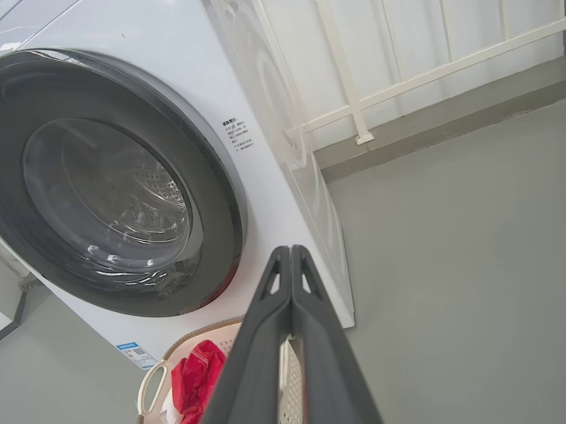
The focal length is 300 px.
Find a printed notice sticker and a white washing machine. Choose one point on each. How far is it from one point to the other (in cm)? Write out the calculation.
Printed notice sticker: at (236, 130), depth ≈ 41.2 cm
White washing machine: at (96, 119), depth ≈ 40.3 cm
Difference in the image plane ≈ 19.1 cm
Depth difference = 41.2 - 40.3 = 0.9 cm
Distance = √(difference in the image plane² + depth difference²) = √(19.1² + 0.9²) = 19.1 cm
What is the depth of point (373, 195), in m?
0.982
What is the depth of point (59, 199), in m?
0.544
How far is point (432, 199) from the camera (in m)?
0.821
